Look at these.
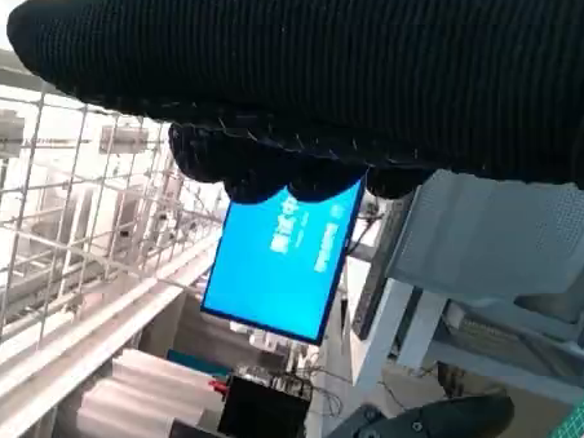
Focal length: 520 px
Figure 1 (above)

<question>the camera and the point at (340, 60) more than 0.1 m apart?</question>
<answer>no</answer>
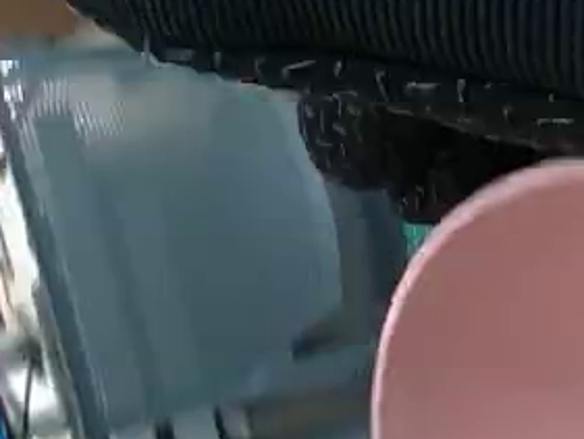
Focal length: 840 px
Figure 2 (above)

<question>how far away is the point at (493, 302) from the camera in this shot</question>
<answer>0.102 m</answer>
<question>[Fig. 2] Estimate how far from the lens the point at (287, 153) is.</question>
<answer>0.931 m</answer>
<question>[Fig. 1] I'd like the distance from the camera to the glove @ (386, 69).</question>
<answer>0.065 m</answer>
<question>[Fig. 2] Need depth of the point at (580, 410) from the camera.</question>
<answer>0.110 m</answer>
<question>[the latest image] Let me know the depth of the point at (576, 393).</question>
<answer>0.109 m</answer>
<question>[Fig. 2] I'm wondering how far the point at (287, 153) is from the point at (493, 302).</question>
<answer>0.833 m</answer>
